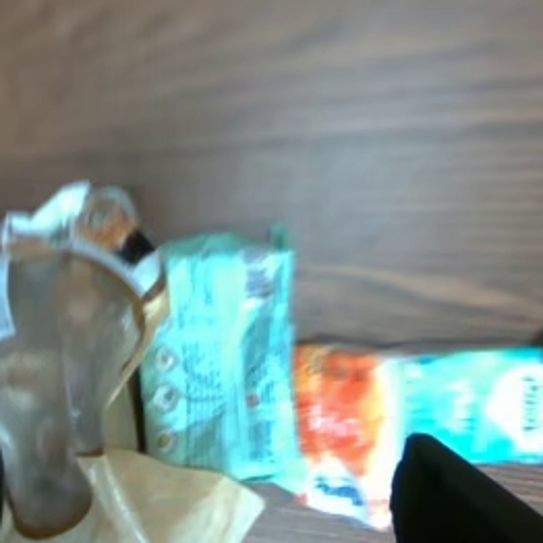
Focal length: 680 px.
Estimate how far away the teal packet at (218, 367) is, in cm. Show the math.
Actual size ≈ 11.0 cm
Endpoints: (213, 235), (222, 471)
Size in the image = √((222 - 213)² + (471 - 235)²) = 236 px
Distance from the camera = focal length · actual size / size in the image = 680 · 11.0 / 236 = 31.7 cm
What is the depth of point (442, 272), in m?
0.336
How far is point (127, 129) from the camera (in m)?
0.342
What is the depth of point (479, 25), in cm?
33.6
